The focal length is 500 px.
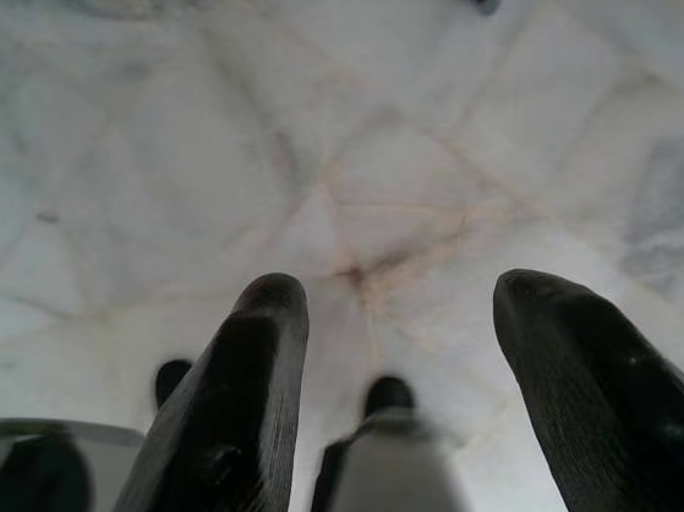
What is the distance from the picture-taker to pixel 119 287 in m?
0.702

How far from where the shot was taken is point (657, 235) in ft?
2.126

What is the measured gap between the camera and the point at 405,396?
635 mm

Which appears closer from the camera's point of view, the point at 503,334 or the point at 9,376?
the point at 503,334

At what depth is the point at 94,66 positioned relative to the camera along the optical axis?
0.814 metres

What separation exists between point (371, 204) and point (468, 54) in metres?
0.259

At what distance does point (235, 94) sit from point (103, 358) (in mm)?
421

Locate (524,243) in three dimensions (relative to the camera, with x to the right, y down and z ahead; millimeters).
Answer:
(245, -16, 659)

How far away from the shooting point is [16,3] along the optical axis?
871mm

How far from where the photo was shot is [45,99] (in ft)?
2.716

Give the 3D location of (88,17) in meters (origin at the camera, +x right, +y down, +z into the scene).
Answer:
(-0.425, -0.401, 0.830)

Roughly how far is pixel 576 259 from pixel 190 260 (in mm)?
529

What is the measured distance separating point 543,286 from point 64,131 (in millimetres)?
881

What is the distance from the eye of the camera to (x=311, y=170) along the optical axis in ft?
2.284

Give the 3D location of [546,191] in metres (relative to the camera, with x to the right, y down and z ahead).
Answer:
(0.278, -0.088, 0.665)

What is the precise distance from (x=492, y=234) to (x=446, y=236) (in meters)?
0.063

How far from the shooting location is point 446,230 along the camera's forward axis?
2.194 ft

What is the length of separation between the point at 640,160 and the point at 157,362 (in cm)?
71.8

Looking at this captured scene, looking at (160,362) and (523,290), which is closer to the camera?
(523,290)

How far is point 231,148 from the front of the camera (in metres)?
0.713

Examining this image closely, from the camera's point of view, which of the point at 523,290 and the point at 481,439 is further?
the point at 481,439
